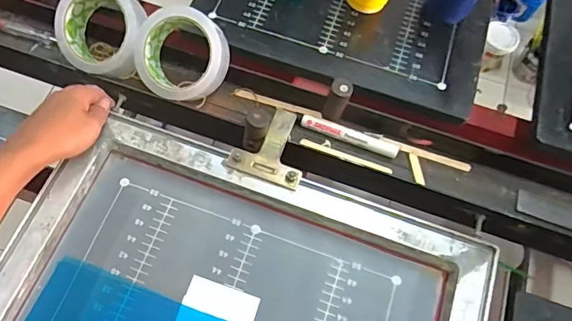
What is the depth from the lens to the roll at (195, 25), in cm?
52.0
